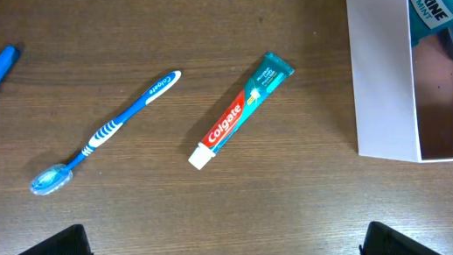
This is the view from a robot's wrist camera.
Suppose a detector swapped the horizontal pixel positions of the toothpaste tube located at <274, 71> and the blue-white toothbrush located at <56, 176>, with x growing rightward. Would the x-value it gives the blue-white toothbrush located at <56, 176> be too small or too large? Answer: too large
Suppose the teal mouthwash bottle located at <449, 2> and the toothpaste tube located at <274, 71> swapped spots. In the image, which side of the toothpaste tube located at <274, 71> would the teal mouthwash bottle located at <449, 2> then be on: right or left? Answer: left
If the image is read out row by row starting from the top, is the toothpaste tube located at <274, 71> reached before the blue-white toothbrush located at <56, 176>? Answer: yes
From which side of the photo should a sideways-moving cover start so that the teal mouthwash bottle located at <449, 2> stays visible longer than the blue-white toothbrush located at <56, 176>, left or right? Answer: left
